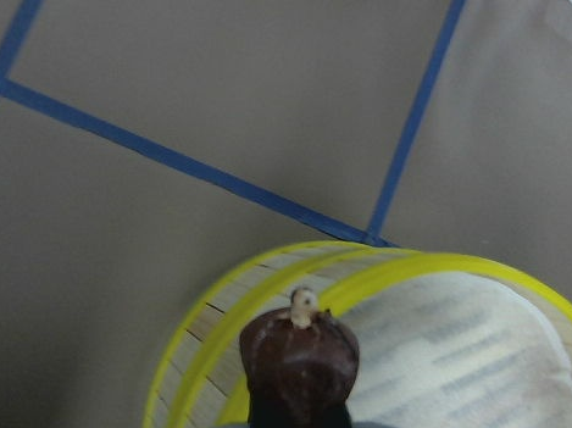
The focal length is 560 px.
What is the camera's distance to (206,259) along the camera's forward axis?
1.083 ft

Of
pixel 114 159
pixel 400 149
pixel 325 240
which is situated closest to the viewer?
pixel 114 159

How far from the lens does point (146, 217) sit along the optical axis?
0.316 m

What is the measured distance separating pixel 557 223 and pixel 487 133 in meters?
0.091

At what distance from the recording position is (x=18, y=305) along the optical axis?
0.949ft

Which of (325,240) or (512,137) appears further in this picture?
(512,137)

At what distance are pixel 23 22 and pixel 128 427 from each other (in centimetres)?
22.8

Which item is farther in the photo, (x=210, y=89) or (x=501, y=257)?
(x=501, y=257)

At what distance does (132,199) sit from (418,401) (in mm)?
183

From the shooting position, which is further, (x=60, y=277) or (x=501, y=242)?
(x=501, y=242)

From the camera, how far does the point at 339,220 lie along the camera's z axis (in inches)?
14.36

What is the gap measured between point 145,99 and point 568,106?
0.323m

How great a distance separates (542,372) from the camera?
0.302 metres

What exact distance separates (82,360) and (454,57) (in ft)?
1.027

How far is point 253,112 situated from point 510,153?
200 millimetres

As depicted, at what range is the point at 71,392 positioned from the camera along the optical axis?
0.982 ft

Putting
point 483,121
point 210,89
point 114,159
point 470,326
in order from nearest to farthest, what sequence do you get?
point 470,326
point 114,159
point 210,89
point 483,121

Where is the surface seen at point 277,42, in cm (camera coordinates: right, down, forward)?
(-0.5, -10.8, 35.0)

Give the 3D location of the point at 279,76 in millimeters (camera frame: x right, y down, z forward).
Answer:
(-4, -86, 350)

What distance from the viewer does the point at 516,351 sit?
298 mm

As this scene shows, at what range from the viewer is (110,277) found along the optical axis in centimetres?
30.8

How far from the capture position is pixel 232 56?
33.8 cm

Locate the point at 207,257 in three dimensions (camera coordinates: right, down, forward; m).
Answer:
(-0.046, 0.026, 0.330)
